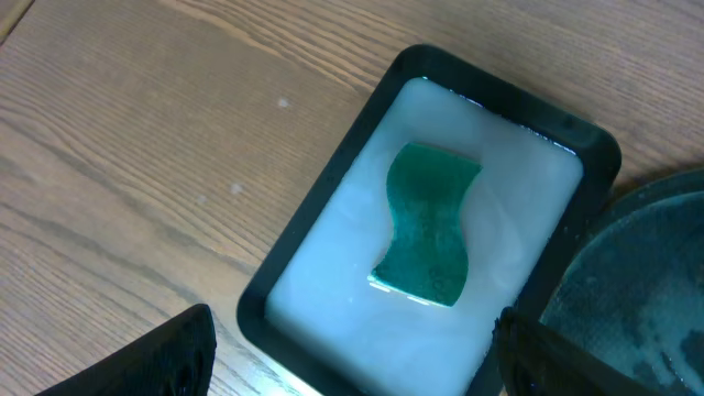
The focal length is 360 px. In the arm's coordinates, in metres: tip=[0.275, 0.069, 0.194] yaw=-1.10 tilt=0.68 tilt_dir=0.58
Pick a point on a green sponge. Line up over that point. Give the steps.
Green sponge: at (421, 268)
Going straight down, the gripper lands at: (373, 293)
Offset right in the picture ≈ 0.037 m
Offset up in the picture ≈ 0.019 m
Picture right, in the arm's axes = (cos(yaw), sin(yaw)) = (cos(-1.10), sin(-1.10)) = (0.454, -0.891)
Picture up, in the arm's axes = (-sin(yaw), cos(yaw)) = (0.891, 0.454)
Move = offset right × picture right + offset up × picture up = 0.037 × (0.454, -0.891) + 0.019 × (0.891, 0.454) = (0.034, -0.024) m
Goal = tip + move = (0.275, 0.069) + (0.034, -0.024) = (0.309, 0.045) m
Length of the move = √(0.034² + (-0.024)²) = 0.042 m
Lined up before moving (within 0.02 m)? 0.042 ≥ 0.02, so no
